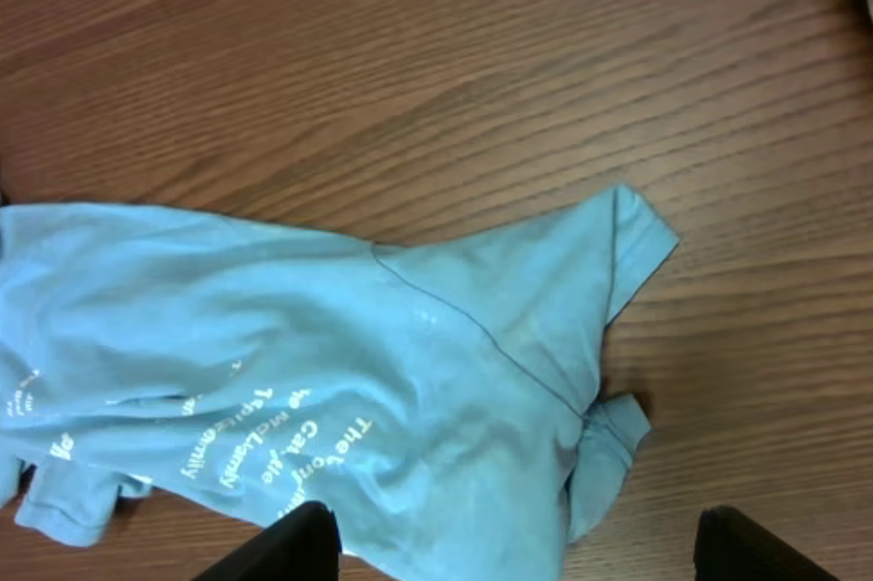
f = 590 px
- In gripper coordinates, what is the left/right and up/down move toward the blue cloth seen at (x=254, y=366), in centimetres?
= left: 14, down: 7
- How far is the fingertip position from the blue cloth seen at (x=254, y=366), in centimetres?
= 25
